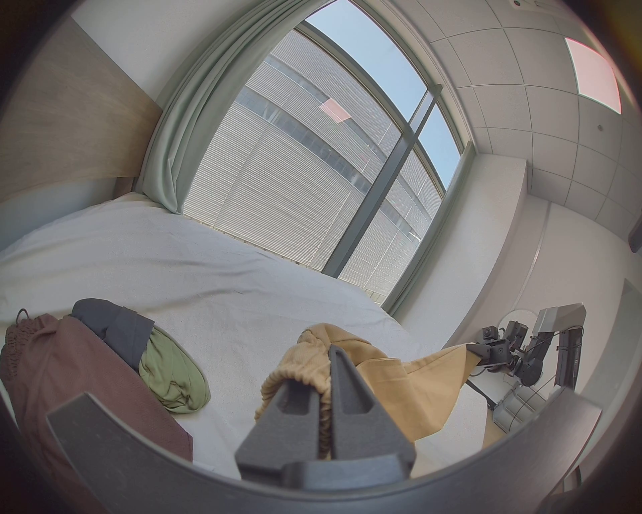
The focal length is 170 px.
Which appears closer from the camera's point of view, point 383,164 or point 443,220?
point 383,164

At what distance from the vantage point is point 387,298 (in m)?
2.037

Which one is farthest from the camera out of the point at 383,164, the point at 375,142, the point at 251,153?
the point at 383,164

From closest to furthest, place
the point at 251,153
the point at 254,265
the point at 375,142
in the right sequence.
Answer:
the point at 254,265 < the point at 251,153 < the point at 375,142

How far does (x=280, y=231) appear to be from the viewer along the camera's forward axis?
1300 mm

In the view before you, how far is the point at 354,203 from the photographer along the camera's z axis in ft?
5.054

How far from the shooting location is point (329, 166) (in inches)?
50.44

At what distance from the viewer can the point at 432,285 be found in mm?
1859

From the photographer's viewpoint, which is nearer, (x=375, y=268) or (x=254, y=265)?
(x=254, y=265)

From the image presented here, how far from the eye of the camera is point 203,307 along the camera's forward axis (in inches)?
15.07

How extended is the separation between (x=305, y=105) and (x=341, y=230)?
106.7cm

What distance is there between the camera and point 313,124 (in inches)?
42.72

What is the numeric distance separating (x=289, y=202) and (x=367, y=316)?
961 millimetres

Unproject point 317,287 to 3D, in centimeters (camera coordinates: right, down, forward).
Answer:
(-2.1, 18.6, 105.3)

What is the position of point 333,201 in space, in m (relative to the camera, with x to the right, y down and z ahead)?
(0.104, -0.472, 1.428)

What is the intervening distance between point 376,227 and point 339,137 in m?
0.874

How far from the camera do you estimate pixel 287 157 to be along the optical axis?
110.2 centimetres

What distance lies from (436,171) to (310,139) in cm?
168.6

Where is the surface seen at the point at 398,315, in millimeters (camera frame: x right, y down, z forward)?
(984, 732, 2022)

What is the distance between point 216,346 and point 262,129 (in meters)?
1.216

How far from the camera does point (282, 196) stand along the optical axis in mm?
1202

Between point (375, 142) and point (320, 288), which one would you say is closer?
point (320, 288)

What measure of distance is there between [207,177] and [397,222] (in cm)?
175.0
